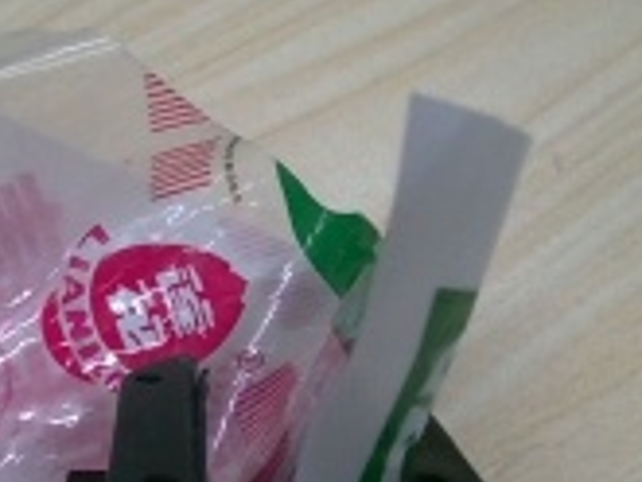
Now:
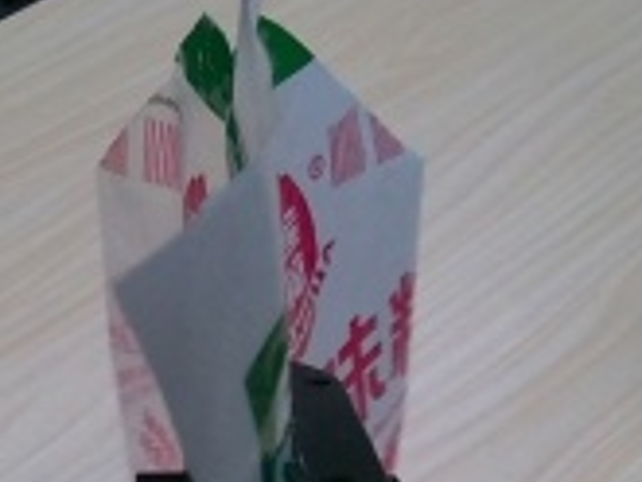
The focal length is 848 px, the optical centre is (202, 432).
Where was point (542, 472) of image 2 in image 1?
[527, 127]
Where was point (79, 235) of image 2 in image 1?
out of view
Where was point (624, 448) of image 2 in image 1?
out of view
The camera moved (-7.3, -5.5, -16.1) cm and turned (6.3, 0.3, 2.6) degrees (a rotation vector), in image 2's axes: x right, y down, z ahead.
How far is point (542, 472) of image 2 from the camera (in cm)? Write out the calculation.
Match in image 1: (527, 127)
Lens distortion: small
Without the rotation = (527, 127) rotated by (-6.3, -0.3, -2.6) degrees = (500, 216)
Parallax in y = 216 - 472 = -256 px
Pixels from centre = 216 - 432 = -216 px
Depth = (focal length * move down - pixels from centre * move ahead) / parallax = (848 * (-5.5) - (-216) * (-16.1)) / (-256) = (-4664 - 3477.6) / (-256) = -8141.6 / (-256) = 31.8 cm
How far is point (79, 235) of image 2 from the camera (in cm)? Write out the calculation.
Match in image 1: out of view, so can't triangulate
Depth by eye ~ 38.8 cm
